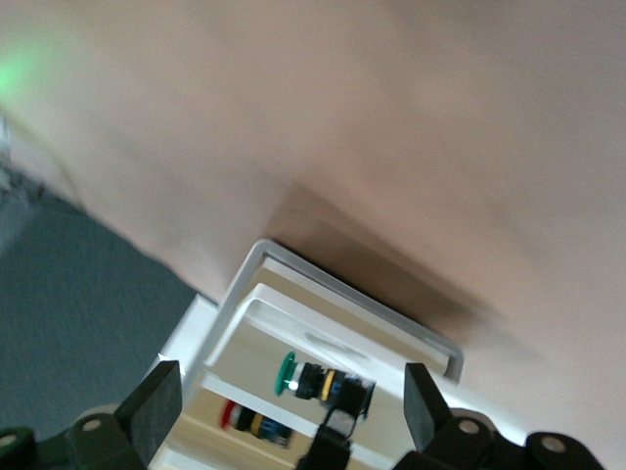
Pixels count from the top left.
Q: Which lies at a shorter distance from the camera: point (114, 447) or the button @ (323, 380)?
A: Point (114, 447)
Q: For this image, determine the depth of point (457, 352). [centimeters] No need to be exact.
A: 45 cm
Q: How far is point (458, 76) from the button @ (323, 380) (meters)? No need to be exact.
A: 0.22 m
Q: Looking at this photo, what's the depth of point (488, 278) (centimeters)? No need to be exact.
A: 30 cm
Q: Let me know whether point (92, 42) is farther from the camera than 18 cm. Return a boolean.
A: True
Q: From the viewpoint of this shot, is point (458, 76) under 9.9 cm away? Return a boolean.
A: False
